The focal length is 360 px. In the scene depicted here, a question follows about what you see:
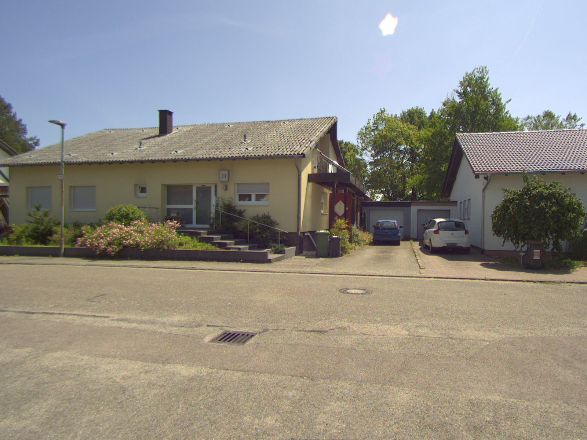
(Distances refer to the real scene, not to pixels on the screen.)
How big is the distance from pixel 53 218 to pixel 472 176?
2015 centimetres

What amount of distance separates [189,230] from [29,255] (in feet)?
17.8

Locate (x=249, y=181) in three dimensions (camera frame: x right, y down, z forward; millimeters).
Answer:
(-1978, -1681, 16569)

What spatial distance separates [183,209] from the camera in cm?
1790

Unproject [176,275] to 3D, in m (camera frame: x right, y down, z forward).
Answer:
(-2.89, 1.34, 9.13)

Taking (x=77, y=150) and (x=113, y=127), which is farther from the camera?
(x=113, y=127)

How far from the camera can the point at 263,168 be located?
16.2m

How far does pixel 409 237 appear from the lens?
78.4 feet

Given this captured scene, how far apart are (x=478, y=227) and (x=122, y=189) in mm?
17326

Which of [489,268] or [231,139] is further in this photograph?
[231,139]

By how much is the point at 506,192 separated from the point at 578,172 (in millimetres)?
4442

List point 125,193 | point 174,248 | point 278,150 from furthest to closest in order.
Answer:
point 125,193
point 278,150
point 174,248

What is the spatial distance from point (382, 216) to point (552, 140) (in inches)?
453

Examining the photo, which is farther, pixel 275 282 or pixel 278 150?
pixel 278 150

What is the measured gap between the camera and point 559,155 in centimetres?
1536

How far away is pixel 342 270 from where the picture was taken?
10577 mm

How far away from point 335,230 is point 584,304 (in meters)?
9.97

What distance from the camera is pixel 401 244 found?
19.8 meters

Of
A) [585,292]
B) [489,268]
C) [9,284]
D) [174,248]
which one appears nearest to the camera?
[585,292]

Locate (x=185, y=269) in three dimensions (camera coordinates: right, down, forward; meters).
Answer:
(-3.03, 1.36, 10.41)

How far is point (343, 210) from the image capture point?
2001 centimetres

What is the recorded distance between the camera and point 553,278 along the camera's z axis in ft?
31.4

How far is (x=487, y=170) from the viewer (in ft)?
48.9
